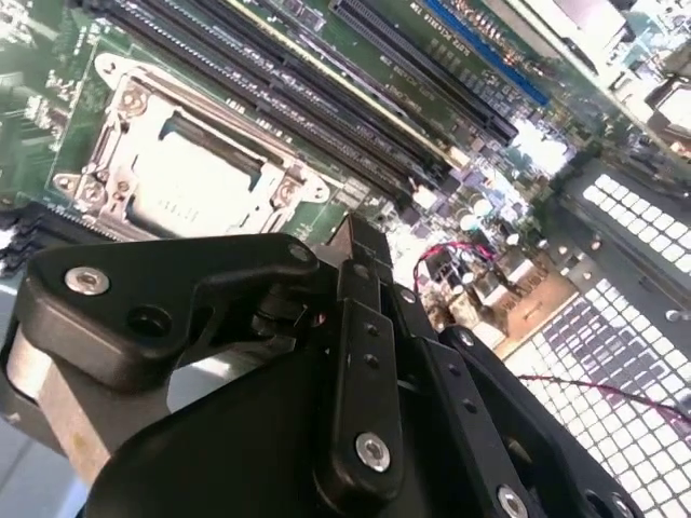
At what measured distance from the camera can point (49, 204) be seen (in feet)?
0.61

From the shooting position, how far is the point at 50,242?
0.639ft

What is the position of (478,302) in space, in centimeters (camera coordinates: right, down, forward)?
(6.8, 2.3, 21.7)

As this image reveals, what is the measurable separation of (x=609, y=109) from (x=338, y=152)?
9.9 centimetres

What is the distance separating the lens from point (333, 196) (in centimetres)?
19.4

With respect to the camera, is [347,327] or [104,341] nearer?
[104,341]

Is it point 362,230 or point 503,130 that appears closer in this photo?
point 362,230

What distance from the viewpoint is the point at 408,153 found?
0.592ft

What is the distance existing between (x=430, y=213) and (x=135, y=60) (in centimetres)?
13.7

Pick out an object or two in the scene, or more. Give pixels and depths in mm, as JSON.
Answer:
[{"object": "chip", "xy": [178, 183], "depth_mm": 178}]

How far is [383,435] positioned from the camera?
0.214 ft

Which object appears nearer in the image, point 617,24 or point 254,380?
point 254,380

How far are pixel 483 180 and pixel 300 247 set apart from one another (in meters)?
0.11

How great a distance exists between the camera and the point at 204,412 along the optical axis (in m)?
0.06

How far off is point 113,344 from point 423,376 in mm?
57

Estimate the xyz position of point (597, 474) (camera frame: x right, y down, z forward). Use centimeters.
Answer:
(4.9, 4.2, 8.1)

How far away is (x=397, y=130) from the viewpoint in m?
0.18

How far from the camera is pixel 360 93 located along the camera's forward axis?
16.8cm
